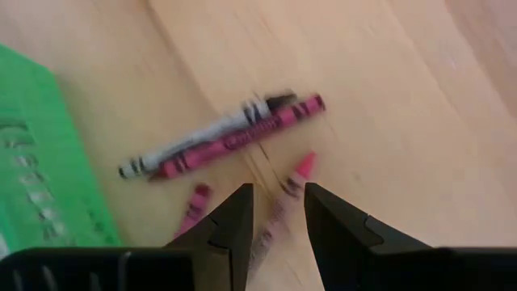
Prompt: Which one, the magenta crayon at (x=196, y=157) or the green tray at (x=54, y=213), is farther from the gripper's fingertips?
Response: the green tray

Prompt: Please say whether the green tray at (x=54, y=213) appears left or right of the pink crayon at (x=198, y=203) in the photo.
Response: left

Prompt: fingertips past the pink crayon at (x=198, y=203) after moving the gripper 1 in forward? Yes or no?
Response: yes

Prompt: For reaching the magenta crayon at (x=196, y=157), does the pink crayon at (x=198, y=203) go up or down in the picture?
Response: up

